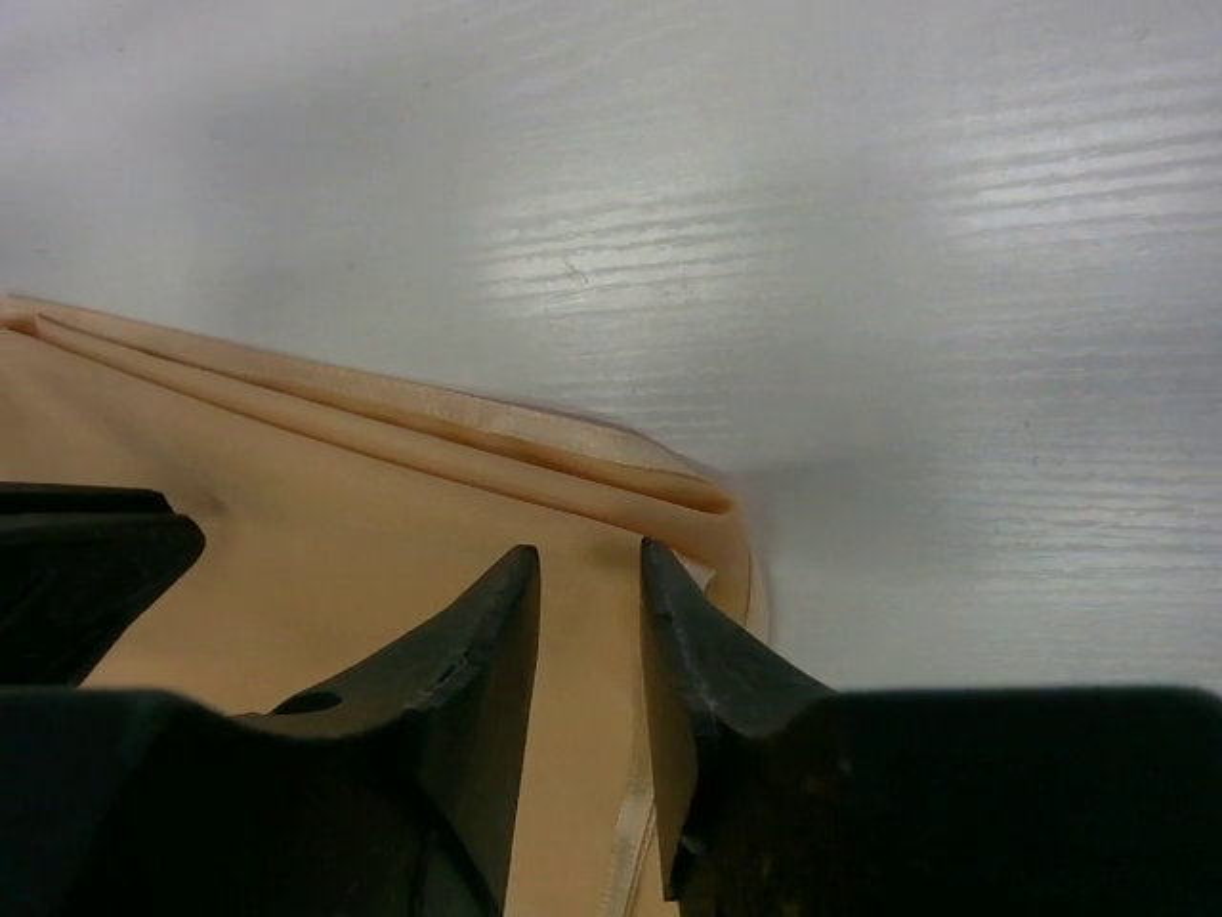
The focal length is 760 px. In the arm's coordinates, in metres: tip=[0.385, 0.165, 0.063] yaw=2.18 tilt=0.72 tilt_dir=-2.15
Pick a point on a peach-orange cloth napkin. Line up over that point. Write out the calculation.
Peach-orange cloth napkin: at (350, 495)
Where the gripper would land: (635, 516)
Error right in the image: about -0.080 m
Error up in the image: about -0.001 m
Image right, in the arm's axes = (cos(yaw), sin(yaw)) = (cos(2.18), sin(2.18)) = (-0.572, 0.820)
Image up, in the arm's axes = (-sin(yaw), cos(yaw)) = (-0.820, -0.572)
Move = error right * image right + error up * image up = -0.080 * (-0.572, 0.820) + (-0.001) * (-0.820, -0.572) = (0.047, -0.065) m
Target = tip + move = (0.385, 0.165) + (0.047, -0.065) = (0.432, 0.100) m
Length of the move = sqrt(0.047^2 + (-0.065)^2) = 0.080 m
Lined up before the move (within 0.02 m)? 0.080 >= 0.02, so no
